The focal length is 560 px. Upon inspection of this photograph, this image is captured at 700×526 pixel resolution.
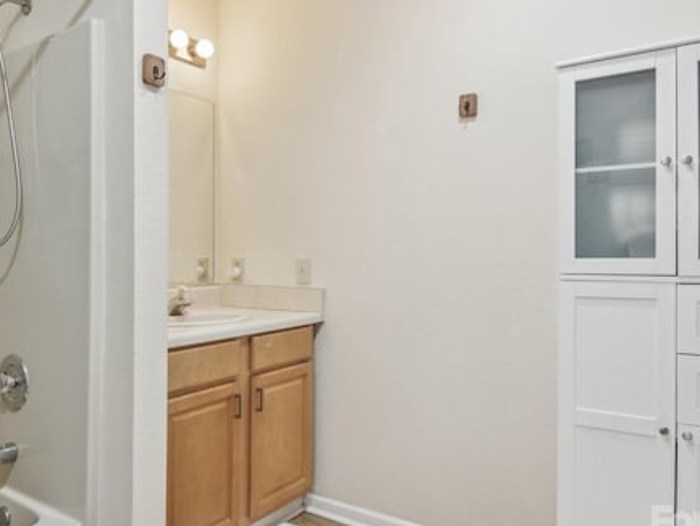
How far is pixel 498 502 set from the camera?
228 centimetres

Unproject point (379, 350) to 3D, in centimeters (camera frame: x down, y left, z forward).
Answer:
(40, -13, 256)

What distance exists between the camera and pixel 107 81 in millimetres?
1450

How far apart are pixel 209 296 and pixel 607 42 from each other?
211cm

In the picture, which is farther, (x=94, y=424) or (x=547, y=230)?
(x=547, y=230)

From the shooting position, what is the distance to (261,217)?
287cm

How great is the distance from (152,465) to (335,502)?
141 centimetres

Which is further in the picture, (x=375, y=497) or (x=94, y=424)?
(x=375, y=497)

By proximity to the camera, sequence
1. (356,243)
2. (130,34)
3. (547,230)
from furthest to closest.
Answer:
(356,243) > (547,230) > (130,34)

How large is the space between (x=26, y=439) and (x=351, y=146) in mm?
1769

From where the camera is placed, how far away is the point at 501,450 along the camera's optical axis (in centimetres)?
228

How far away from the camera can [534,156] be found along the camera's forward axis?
7.24 ft

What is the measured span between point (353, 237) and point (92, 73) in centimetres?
142

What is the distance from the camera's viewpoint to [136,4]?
140 cm

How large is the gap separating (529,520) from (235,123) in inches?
90.4

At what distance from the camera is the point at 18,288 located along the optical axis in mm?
1648

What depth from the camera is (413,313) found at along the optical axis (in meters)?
2.47

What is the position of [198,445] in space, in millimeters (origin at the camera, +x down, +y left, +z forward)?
(693, 579, 2076)

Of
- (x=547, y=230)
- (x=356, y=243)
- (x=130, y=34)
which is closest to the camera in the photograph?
(x=130, y=34)

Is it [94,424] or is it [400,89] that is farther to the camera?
[400,89]

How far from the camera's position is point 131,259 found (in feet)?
4.65

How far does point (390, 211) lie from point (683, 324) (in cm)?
120

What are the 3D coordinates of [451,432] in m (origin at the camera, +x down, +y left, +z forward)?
(0.71, -0.42, 2.38)
